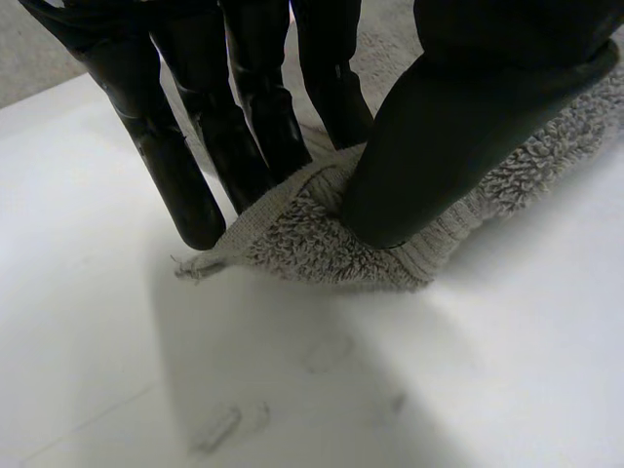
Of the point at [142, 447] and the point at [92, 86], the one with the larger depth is the point at [92, 86].
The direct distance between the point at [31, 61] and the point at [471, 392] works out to 62.1 cm.
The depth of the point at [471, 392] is 10.4 cm.
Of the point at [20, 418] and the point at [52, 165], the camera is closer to the point at [20, 418].
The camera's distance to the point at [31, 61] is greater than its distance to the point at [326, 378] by 37.2 cm.
